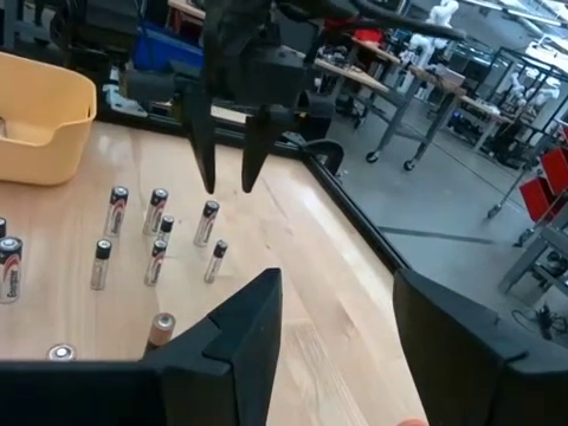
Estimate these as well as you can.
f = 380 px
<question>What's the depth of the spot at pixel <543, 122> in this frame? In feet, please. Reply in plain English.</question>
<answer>It's 13.4 ft away.</answer>
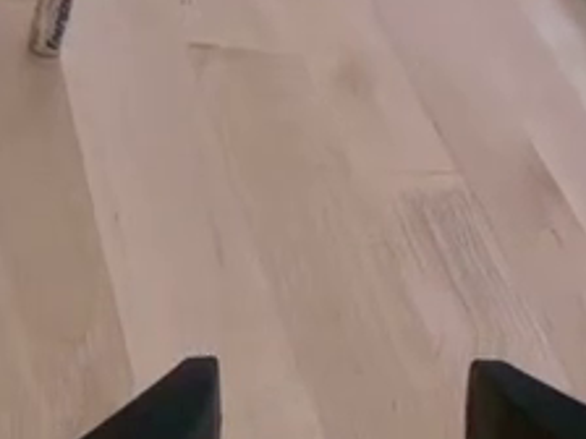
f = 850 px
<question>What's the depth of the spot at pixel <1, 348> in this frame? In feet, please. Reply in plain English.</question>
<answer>It's 0.6 ft away.</answer>
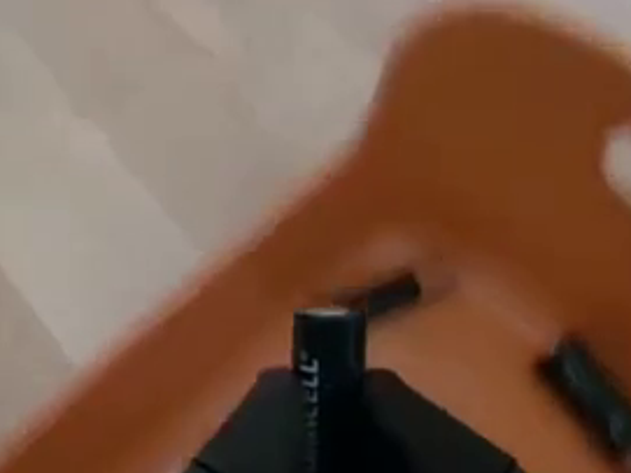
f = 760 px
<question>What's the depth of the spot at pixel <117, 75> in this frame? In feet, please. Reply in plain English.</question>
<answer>It's 0.8 ft away.</answer>
